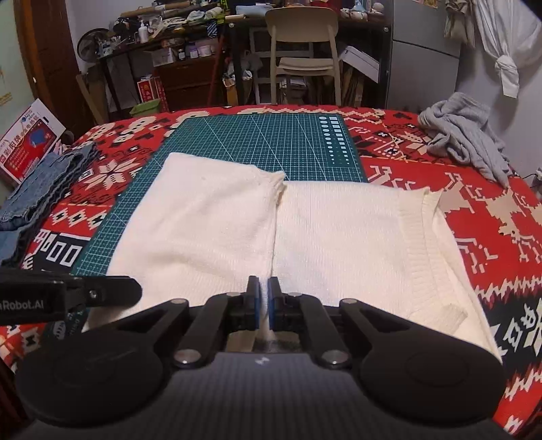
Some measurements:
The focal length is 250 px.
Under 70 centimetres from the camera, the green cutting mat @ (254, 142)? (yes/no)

Yes.

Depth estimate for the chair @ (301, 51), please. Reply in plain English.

From the lens, the chair @ (301, 51) is about 150.9 centimetres away.

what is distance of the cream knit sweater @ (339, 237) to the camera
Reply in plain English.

The z-distance from the camera to the cream knit sweater @ (339, 237) is 19.2 centimetres.

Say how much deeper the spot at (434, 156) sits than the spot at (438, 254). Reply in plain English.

Behind the spot at (438, 254), at a greater camera distance, sits the spot at (434, 156), by 13.4 centimetres.

